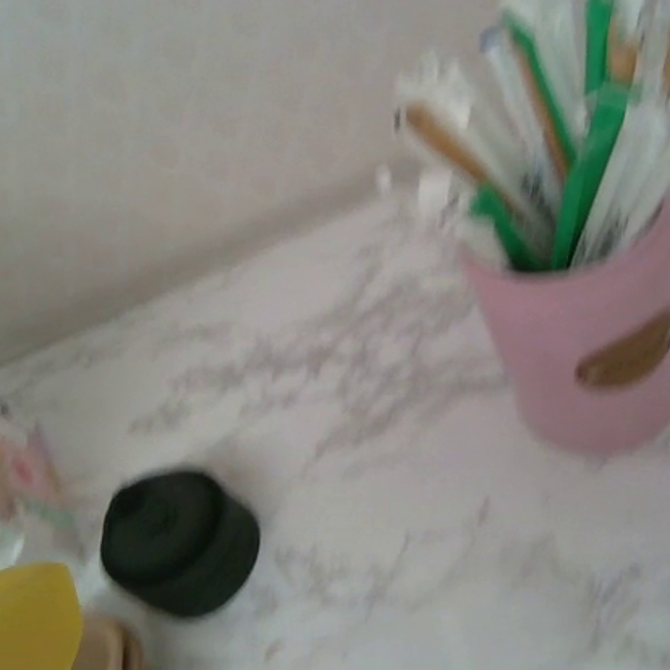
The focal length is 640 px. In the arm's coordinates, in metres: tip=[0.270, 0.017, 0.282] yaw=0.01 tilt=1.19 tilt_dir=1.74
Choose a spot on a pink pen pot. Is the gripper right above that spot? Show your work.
Pink pen pot: pixel (586, 339)
Where the gripper would land: below the image
Offset right in the image ≈ 0.039 m
Offset up in the image ≈ 0.168 m
Image right, in the arm's axes = (cos(yaw), sin(yaw)) = (cos(0.01), sin(0.01)) = (1.000, 0.010)
Image up, in the arm's axes = (-sin(yaw), cos(yaw)) = (-0.010, 1.000)
Move = offset right · image right + offset up · image up = 0.039 · (1.000, 0.010) + 0.168 · (-0.010, 1.000) = (0.037, 0.168) m
Target = tip + move = (0.270, 0.017) + (0.037, 0.168) = (0.307, 0.185) m
Distance to move = √(0.037² + 0.168²) = 0.172 m
Lined up (within 0.02 m)? 0.172 ≥ 0.02, so no
